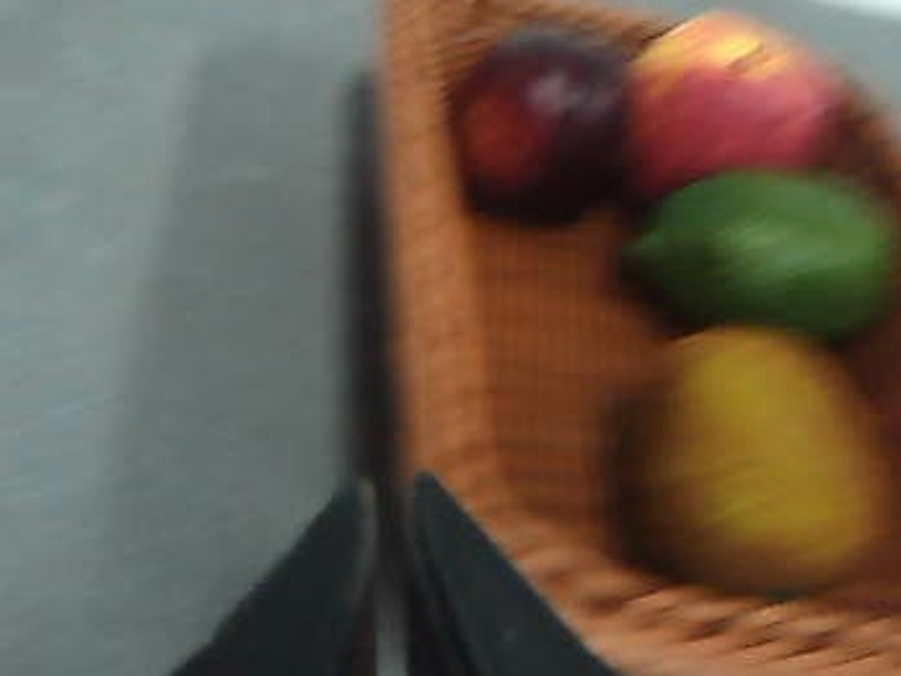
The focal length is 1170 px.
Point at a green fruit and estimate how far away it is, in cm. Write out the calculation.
Location: (767, 252)
Edges: (637, 233), (897, 268)
Span in the image = √((897 − 637)² + (268 − 233)²) = 262 px
Actual span ≈ 8.0 cm
Distance = focal length × actual span / span in the image = 1170 × 8.0 / 262 = 35.7 cm
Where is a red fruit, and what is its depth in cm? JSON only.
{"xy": [734, 102], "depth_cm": 39.1}
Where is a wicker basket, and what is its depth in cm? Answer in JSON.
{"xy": [503, 358], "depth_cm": 34.6}
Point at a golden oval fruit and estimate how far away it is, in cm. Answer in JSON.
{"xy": [759, 457], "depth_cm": 27.4}
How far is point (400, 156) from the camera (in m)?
0.329
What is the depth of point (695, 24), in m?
0.424
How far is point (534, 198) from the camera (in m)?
0.396
